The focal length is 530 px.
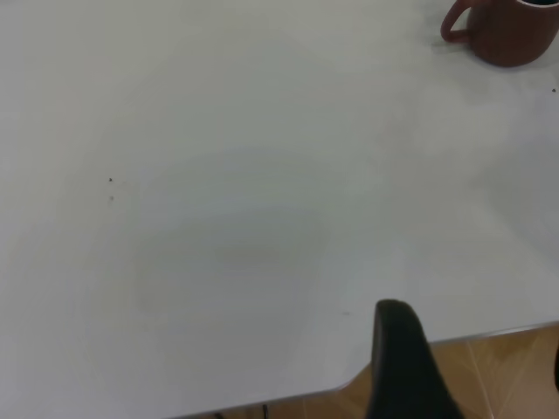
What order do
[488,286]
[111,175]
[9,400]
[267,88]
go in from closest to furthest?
[9,400], [488,286], [111,175], [267,88]

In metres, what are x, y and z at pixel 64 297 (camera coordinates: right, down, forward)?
(-0.198, 0.073, 0.483)

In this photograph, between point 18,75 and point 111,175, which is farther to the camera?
point 18,75

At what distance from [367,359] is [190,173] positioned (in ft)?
0.81

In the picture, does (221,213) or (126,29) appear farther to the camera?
(126,29)

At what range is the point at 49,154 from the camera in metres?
0.55

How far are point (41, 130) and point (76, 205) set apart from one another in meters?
0.10

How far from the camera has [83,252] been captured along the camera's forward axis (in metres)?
0.50

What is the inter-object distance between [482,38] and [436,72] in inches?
2.21

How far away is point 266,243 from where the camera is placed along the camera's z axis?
0.51m

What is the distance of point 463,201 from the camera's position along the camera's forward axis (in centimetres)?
52.7

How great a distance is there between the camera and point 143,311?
47.8 centimetres

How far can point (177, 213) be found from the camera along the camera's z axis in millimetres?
520

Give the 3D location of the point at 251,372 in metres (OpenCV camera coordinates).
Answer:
(-0.029, 0.133, 0.456)

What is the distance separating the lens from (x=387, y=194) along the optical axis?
20.89 inches

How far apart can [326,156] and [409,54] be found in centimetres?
16.6

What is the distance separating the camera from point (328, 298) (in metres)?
0.48

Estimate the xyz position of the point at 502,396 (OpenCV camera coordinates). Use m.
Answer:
(0.490, 0.409, 1.219)

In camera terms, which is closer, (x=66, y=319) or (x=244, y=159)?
(x=66, y=319)

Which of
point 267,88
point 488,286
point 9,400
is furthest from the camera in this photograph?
point 267,88

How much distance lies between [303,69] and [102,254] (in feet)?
0.96

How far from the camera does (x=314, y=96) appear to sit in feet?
1.91

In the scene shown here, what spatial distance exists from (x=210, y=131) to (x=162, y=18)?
0.17 meters
